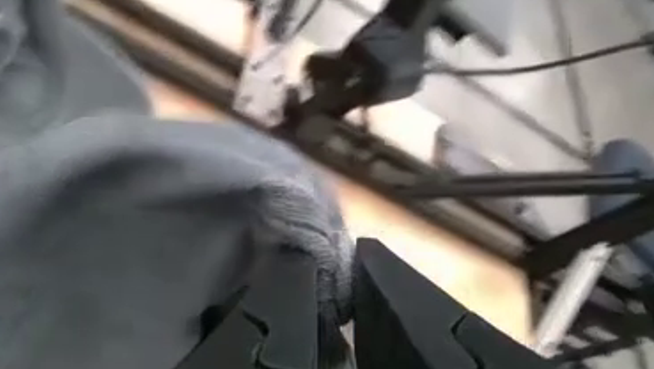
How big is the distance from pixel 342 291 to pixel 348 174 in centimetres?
55.6

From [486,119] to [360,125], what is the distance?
2196 millimetres

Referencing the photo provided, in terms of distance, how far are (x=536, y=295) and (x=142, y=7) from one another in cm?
59.0

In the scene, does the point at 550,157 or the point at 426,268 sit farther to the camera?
the point at 550,157

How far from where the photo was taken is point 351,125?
673 mm

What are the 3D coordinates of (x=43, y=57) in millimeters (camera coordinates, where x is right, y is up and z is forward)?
(-244, 109, 468)

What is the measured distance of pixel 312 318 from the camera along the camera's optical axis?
75 mm

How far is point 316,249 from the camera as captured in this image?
0.100 metres

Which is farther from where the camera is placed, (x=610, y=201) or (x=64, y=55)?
(x=610, y=201)

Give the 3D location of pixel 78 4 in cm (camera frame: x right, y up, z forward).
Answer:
(-24.1, 17.4, 53.0)

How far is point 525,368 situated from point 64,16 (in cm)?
50.7

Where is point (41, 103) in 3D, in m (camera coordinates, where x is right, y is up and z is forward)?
(-0.236, 0.066, 0.451)

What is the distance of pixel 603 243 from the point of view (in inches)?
27.56

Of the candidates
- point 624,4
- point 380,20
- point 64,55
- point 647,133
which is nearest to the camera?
point 64,55

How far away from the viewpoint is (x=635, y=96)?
4.061m

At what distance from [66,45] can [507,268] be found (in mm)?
581

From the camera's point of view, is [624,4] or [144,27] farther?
[624,4]

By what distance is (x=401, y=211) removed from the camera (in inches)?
27.01

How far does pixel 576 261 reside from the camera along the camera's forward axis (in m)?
0.724

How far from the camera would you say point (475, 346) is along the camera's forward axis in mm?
68

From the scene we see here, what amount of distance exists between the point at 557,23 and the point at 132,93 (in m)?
3.944

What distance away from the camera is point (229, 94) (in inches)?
23.02

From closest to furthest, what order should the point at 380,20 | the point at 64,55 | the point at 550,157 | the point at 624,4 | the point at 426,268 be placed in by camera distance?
1. the point at 64,55
2. the point at 380,20
3. the point at 426,268
4. the point at 550,157
5. the point at 624,4
